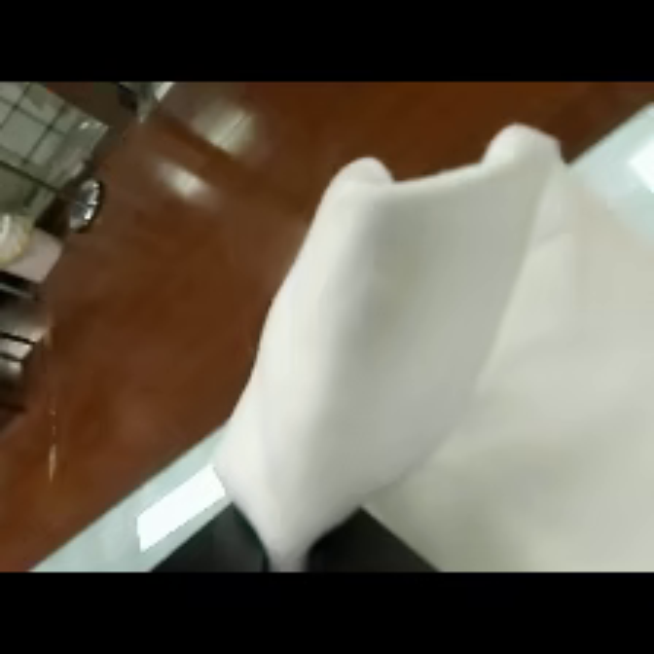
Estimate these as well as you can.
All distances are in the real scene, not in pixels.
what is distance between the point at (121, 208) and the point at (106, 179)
roughly 0.9 feet
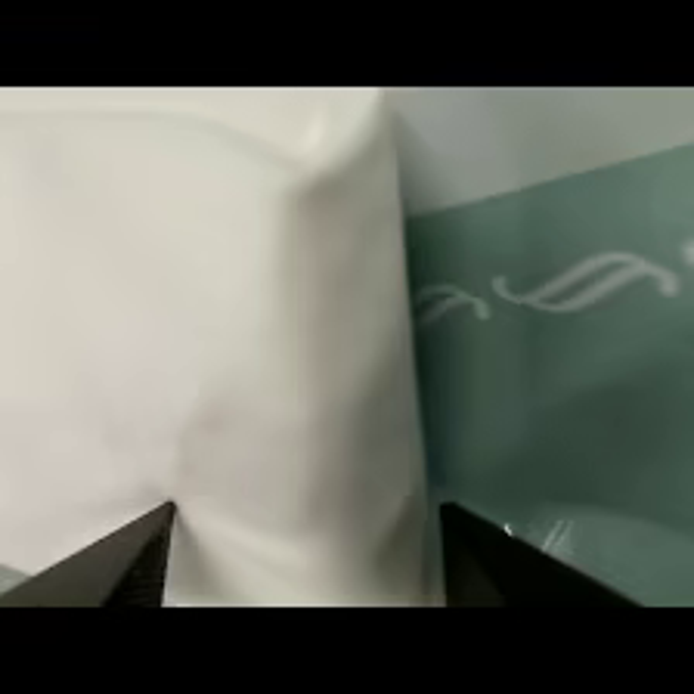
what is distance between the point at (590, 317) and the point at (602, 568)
roughly 0.2 feet
